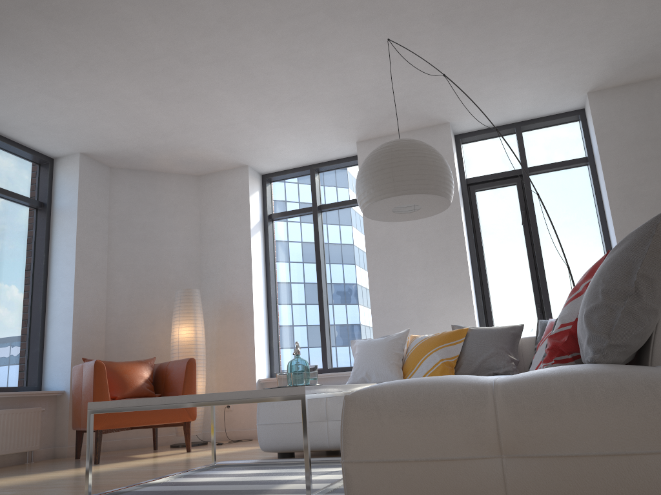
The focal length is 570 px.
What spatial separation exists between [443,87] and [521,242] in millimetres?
1792

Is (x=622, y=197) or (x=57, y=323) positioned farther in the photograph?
(x=57, y=323)

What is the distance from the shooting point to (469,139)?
615cm

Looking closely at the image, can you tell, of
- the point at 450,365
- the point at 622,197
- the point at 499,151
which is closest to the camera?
the point at 450,365

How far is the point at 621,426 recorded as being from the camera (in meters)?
1.31

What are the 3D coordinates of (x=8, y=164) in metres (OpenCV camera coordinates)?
(-3.17, -0.82, 5.64)

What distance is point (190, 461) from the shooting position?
410 cm

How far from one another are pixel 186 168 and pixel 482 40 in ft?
11.7

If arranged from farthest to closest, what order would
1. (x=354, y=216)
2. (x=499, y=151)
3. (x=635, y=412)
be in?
(x=354, y=216) > (x=499, y=151) > (x=635, y=412)

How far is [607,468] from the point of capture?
130 centimetres

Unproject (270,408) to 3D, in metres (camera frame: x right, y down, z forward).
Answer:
(-0.41, 1.10, 3.89)

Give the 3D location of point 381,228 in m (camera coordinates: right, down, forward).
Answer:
(0.52, -0.19, 5.85)

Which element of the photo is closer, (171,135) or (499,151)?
(171,135)

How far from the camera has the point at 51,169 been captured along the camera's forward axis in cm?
598

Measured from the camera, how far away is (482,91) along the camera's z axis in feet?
17.3

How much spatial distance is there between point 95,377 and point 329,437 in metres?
2.01

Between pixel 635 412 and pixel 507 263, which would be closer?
pixel 635 412

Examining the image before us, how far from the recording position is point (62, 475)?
3.78m

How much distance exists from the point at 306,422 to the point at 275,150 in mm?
4342

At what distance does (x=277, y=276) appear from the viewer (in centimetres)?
666

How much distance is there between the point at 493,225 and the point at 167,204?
11.8 ft

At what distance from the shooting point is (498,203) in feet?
19.6

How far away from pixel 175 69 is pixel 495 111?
3.08m
